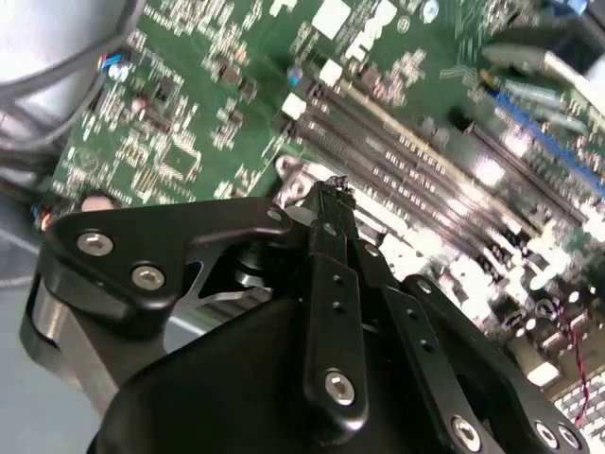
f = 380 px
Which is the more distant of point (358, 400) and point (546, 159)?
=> point (546, 159)
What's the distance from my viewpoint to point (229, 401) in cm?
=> 6.0
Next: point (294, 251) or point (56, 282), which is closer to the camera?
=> point (56, 282)
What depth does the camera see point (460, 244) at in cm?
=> 21.1
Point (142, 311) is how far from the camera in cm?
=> 6.7
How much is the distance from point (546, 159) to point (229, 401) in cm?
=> 19.9
